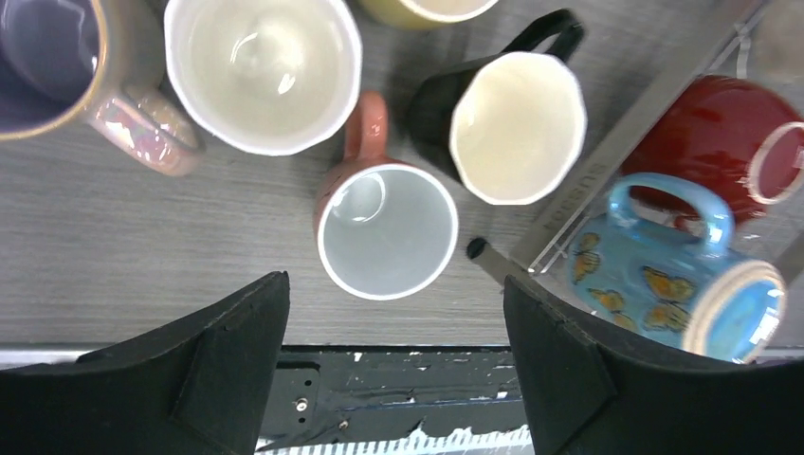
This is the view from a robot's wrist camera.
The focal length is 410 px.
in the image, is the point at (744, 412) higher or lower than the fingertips In the image, the point at (744, 412) appears lower than the fingertips.
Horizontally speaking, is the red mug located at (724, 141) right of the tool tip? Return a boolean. True
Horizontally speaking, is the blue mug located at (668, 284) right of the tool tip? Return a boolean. True
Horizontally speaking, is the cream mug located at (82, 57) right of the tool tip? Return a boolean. False
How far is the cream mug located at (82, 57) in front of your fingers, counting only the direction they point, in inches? 5.9 in more.
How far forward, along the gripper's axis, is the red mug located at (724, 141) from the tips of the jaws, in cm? Around 14.0 cm to go.
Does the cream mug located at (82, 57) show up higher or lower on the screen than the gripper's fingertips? In the picture, the cream mug located at (82, 57) appears higher than the gripper's fingertips.
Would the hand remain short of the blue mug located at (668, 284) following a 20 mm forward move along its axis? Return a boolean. True
